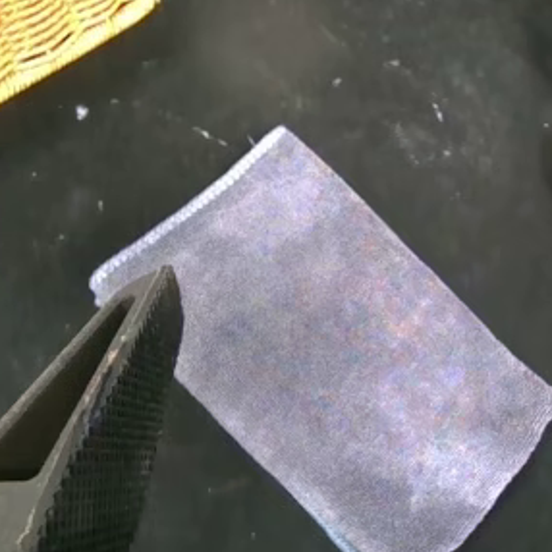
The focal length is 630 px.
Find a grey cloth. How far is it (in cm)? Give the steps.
Pixel: (361, 385)
Endpoints: (184, 209), (485, 510)
Size in pixels = √((485 − 184)² + (510 − 209)²) = 426 px
Actual size ≈ 17.8 cm
Depth = focal length × actual size / size in pixels = 630 × 17.8 / 426 = 26.3 cm
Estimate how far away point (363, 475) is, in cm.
24.3
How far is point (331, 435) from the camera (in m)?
0.245
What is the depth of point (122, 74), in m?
0.292
